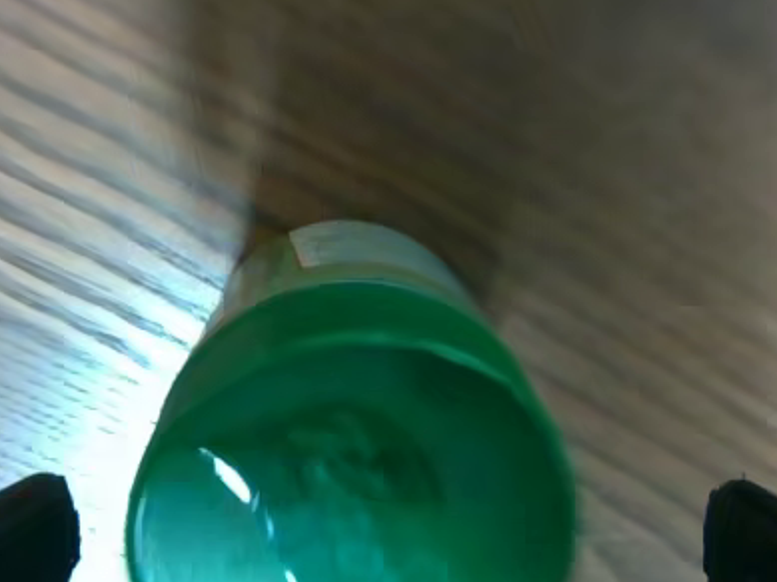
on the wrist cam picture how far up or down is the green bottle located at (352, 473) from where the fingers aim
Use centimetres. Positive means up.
+0.9

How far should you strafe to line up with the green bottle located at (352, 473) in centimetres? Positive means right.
-0.4

